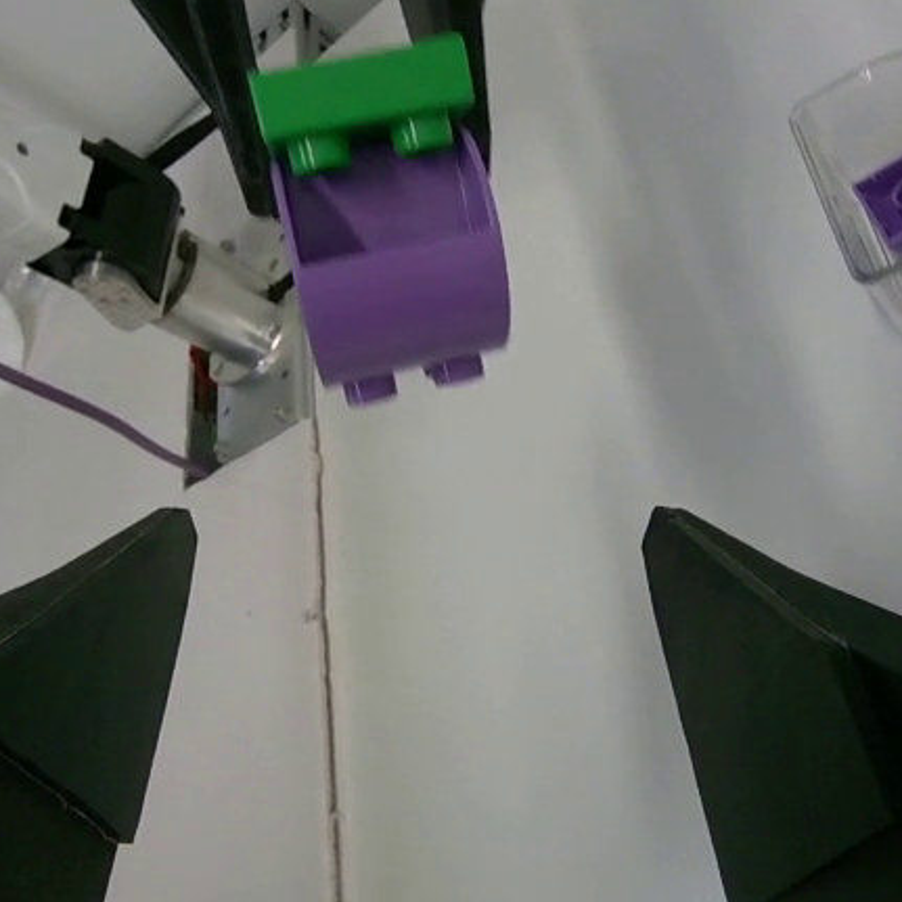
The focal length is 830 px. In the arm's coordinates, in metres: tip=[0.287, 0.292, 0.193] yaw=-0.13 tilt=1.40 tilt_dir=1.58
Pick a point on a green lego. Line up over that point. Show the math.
Green lego: pixel (407, 93)
Going straight down, the gripper lands at: (789, 686)
Offset right in the picture ≈ 0.036 m (measured parallel to the ground, though from here the point appears left of the landing spot)
Offset up in the picture ≈ 0.045 m
Picture right, in the arm's axes = (cos(yaw), sin(yaw)) = (cos(-0.13), sin(-0.13)) = (0.992, -0.130)
Picture up, in the arm's axes = (-sin(yaw), cos(yaw)) = (0.130, 0.992)
Move = offset right × picture right + offset up × picture up = 0.036 × (0.992, -0.130) + 0.045 × (0.130, 0.992) = (0.042, 0.040) m
Goal = tip + move = (0.287, 0.292) + (0.042, 0.040) = (0.329, 0.332) m
Length of the move = √(0.042² + 0.040²) = 0.058 m
Already lined up (within 0.02 m)? 0.058 ≥ 0.02, so no
